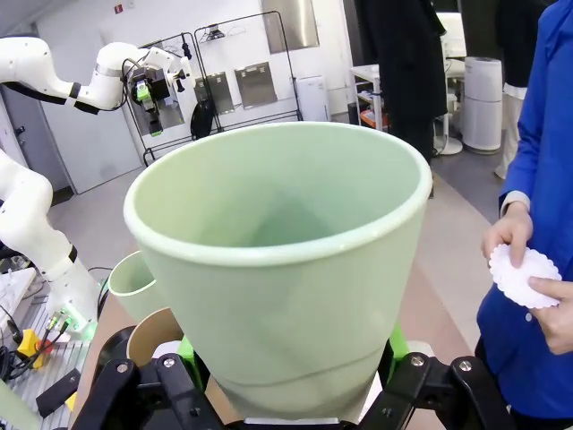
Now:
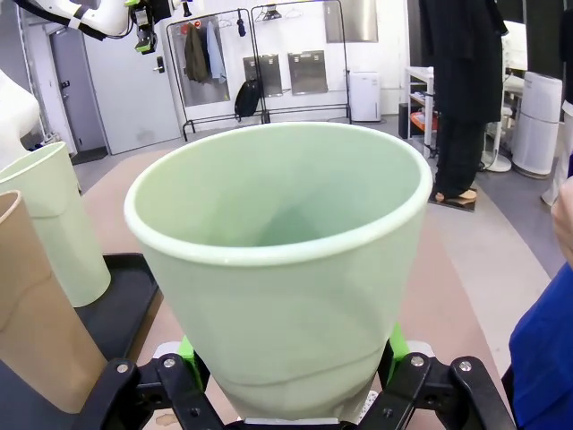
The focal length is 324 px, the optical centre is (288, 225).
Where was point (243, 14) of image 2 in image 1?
[187, 38]
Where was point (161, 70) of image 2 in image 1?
hidden
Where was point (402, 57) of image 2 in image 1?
[344, 58]
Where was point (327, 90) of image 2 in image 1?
[276, 99]
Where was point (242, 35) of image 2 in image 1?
[188, 58]
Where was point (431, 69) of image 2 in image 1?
[375, 68]
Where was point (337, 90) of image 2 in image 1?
[287, 98]
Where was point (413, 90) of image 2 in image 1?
[359, 90]
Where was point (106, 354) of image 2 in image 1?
hidden
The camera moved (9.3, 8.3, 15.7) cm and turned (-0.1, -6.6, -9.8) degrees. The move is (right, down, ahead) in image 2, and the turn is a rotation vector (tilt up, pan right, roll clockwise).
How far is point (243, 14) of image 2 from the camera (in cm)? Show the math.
Match in image 1: (187, 38)
Lens distortion: too large to triangulate
Depth by eye ≈ 306.5 cm
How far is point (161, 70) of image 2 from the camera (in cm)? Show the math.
Match in image 1: hidden, so can't triangulate
Depth by eye ≈ 335.7 cm
